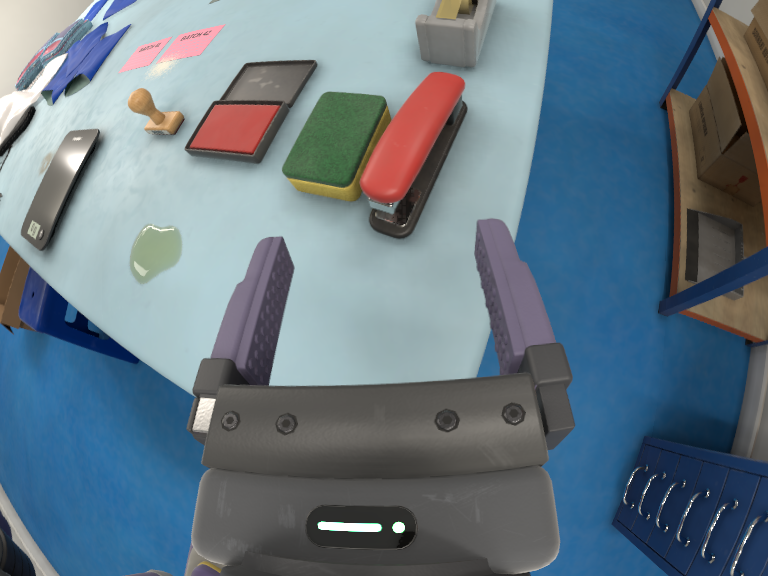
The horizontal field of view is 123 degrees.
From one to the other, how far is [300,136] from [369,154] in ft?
0.207

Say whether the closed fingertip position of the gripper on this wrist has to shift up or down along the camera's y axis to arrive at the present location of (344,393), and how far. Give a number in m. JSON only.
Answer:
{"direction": "down", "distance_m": 0.037}

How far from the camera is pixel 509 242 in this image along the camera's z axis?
0.110 meters

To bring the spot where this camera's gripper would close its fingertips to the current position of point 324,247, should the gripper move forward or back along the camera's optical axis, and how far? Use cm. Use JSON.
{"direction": "forward", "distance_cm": 15.8}

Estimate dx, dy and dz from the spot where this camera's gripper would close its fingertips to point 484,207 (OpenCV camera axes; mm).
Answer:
(80, -47, 139)

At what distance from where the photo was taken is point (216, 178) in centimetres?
33.5

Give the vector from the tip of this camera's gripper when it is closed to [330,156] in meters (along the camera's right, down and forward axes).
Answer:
(-0.041, -0.089, 0.142)

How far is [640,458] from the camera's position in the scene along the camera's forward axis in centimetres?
75.1

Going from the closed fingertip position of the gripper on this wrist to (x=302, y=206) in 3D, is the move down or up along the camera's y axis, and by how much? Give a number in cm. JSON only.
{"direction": "up", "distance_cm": 5.5}

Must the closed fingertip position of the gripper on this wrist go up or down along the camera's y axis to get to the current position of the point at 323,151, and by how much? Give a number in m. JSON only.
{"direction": "up", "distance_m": 0.094}

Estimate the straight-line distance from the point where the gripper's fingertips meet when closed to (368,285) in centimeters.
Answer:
14.3

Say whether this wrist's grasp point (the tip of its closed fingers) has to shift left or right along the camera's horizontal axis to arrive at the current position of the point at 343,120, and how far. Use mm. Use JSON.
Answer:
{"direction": "left", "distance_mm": 33}

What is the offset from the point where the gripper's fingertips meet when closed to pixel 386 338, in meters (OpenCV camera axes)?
(0.003, 0.053, 0.129)

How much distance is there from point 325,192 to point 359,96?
0.304 feet

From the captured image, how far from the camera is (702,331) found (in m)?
0.807

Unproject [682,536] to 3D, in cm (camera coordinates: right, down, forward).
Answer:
(62.1, 51.7, 43.0)

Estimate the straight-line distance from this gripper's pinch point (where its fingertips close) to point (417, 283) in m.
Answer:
0.138

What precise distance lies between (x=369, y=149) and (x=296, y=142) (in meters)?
0.064

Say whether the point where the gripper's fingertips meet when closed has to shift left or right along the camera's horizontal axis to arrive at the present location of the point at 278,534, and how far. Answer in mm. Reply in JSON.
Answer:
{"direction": "left", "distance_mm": 17}

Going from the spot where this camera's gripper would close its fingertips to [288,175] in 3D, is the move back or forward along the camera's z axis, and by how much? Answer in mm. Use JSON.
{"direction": "forward", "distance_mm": 147}
